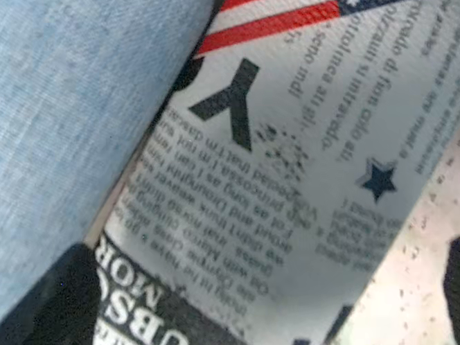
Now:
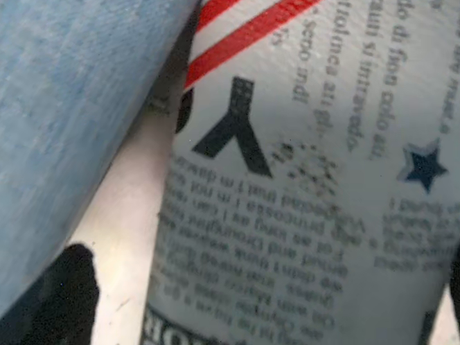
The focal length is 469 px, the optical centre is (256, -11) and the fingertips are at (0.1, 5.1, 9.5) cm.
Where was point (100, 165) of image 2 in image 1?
[117, 169]
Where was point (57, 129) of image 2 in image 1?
[83, 139]
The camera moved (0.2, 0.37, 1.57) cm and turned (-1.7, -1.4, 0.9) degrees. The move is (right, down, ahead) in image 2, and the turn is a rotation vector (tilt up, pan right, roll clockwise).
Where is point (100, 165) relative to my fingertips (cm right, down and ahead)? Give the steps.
Match in image 1: (117, 169)
Lens distortion: small
Without the rotation = (117, 169) rotated by (1.7, 1.4, -0.9) degrees = (133, 154)
Disparity in x = 133 - 100 = 33 px
Pixels from centre = 133 - 256 = -123 px
Depth = (focal length * move right - pixels from centre * move ahead) / disparity = (469 * 0.2 - (-123) * 1.57) / 33 = (93.8 - (-193.11)) / 33 = 286.91 / 33 = 8.7 cm
Right of the camera: about -2.9 cm
Down from the camera: about 3.1 cm
Offset = (right, down, depth) - fingertips = (-2.9, 3.1, 8.7) - (0.1, 5.1, 9.5) = (-3.0, -2.0, -0.8) cm
Would closing now pinch that exact spot? no
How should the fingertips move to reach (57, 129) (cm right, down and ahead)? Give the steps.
Match in image 1: (83, 139)
Lens distortion: small
Without the rotation = (83, 139) rotated by (1.7, 1.4, -0.9) degrees = (100, 125)
Disparity in x = 100 - 57 = 43 px
Pixels from centre = 100 - 256 = -156 px
Depth = (focal length * move right - pixels from centre * move ahead) / disparity = (469 * 0.2 - (-156) * 1.57) / 43 = (93.8 - (-244.92)) / 43 = 338.72 / 43 = 7.9 cm
Right of the camera: about -3.4 cm
Down from the camera: about 2.2 cm
Offset = (right, down, depth) - fingertips = (-3.4, 2.2, 7.9) - (0.1, 5.1, 9.5) = (-3.5, -2.9, -1.6) cm
Would closing now pinch that exact spot? no
